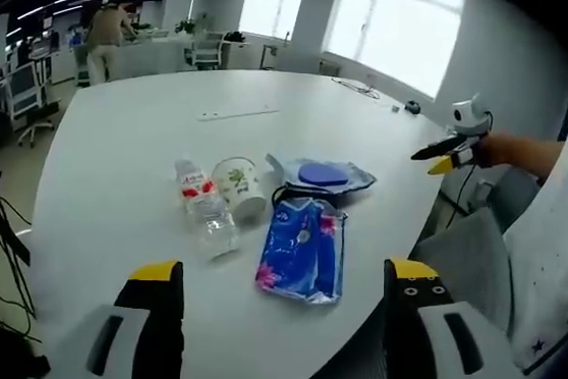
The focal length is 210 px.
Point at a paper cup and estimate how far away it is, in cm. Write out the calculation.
Location: (233, 175)
Edge pixels: (229, 158), (249, 217)
Size in pixels = √((249 − 229)² + (217 − 158)²) = 62 px
Real size ≈ 9.6 cm
Distance = focal length × real size / size in pixels = 210 × 9.6 / 62 = 32.5 cm
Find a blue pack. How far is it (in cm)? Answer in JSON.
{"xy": [301, 263], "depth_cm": 25.0}
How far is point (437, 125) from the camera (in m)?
1.51
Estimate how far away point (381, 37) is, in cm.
210.6
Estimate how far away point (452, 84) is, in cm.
162.7
